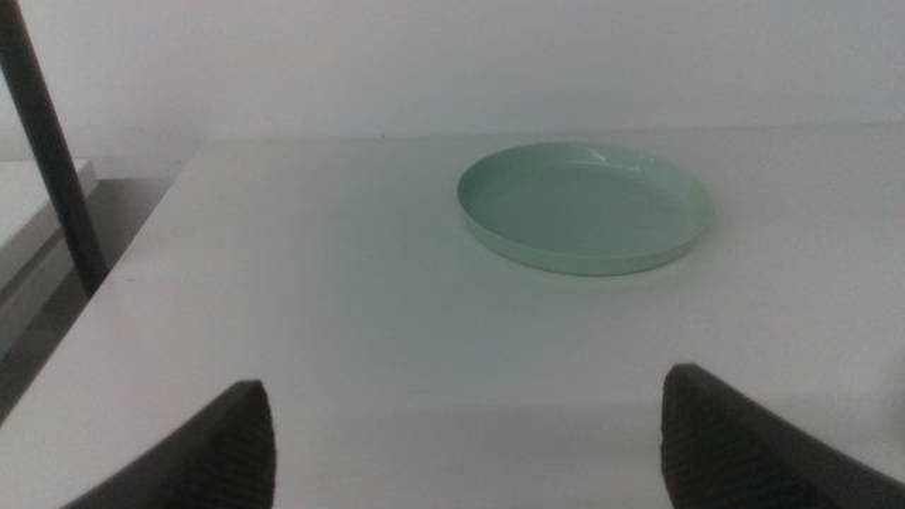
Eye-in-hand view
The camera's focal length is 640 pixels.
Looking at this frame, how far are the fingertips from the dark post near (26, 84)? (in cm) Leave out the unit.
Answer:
36.6
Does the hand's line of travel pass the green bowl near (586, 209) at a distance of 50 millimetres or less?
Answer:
No.
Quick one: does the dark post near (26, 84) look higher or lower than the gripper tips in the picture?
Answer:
Higher.
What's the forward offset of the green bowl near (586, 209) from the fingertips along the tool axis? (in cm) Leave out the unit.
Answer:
37.6
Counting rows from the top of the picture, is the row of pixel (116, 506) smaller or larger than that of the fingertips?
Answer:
Larger.
